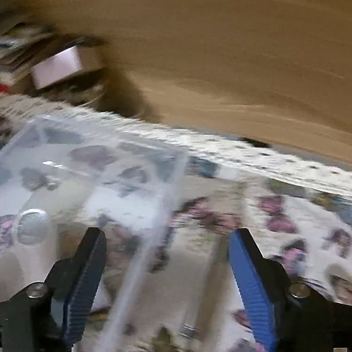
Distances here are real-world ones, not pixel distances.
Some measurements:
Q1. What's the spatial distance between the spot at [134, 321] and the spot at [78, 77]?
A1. about 0.315 m

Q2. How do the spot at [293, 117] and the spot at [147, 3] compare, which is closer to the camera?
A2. the spot at [147, 3]

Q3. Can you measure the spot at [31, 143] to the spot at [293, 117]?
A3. about 0.335 m

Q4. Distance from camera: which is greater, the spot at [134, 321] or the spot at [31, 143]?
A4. the spot at [31, 143]

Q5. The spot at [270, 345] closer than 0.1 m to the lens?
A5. yes

